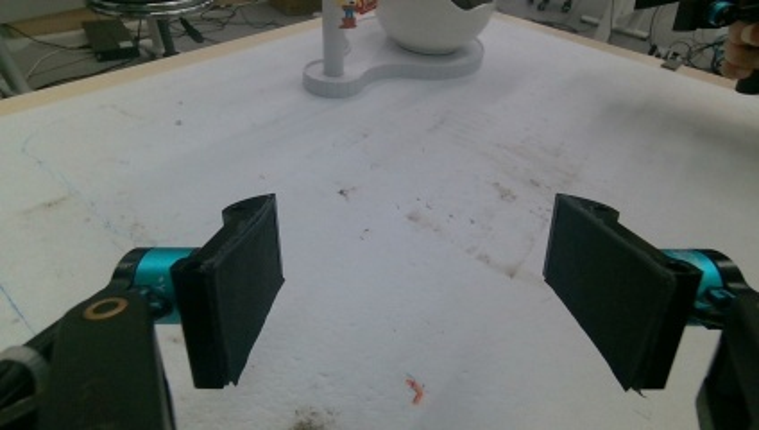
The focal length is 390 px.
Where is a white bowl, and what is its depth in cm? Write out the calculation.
Position in the image: (428, 25)
Edges: (382, 26), (484, 26)
Size in the image = 484 - 382 = 102 px
Real size ≈ 10.8 cm
Distance from the camera = focal length · real size / size in the image = 390 · 10.8 / 102 = 41.3 cm
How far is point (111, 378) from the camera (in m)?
0.05
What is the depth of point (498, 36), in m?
0.55
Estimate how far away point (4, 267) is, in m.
0.20
